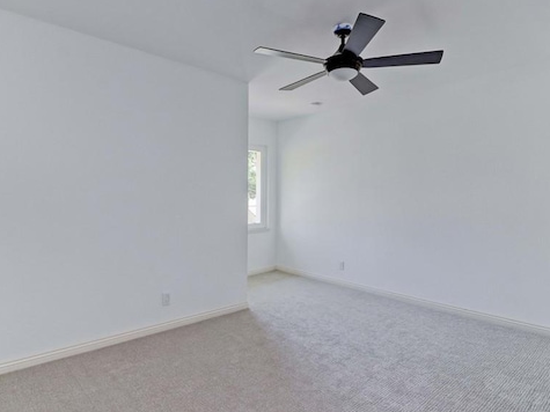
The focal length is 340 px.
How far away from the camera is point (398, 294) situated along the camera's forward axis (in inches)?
162

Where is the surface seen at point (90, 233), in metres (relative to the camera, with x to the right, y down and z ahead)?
(-1.46, 0.22, 2.73)

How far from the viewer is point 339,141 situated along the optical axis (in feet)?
15.6

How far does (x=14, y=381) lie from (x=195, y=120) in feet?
7.97

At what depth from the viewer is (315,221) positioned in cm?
508

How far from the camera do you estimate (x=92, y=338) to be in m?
2.76

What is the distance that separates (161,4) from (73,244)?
185cm

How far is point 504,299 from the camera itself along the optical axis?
10.8 feet

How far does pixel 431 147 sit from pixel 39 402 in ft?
13.4

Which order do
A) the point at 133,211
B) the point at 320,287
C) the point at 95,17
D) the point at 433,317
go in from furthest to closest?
the point at 320,287 → the point at 433,317 → the point at 133,211 → the point at 95,17

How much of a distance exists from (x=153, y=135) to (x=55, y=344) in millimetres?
1813

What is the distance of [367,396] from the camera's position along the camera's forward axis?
212cm

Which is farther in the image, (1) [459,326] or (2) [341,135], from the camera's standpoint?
(2) [341,135]

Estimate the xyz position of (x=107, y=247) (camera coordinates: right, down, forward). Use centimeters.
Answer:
(-137, 34, 282)

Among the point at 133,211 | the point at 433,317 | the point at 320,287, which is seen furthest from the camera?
the point at 320,287

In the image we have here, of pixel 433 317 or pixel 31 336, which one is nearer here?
pixel 31 336

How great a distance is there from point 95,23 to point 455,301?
165 inches

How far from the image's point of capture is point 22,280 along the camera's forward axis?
2454 mm

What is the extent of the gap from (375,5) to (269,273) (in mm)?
4123

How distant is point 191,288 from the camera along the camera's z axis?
3339 millimetres

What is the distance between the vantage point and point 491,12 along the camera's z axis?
2183mm

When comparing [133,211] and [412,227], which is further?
[412,227]

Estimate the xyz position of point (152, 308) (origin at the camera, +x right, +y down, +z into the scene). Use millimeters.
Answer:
(-1103, 926, 3091)
